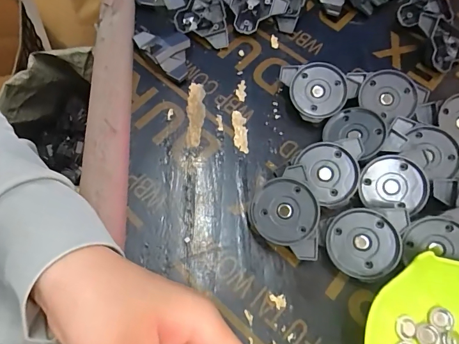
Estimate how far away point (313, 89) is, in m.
0.282
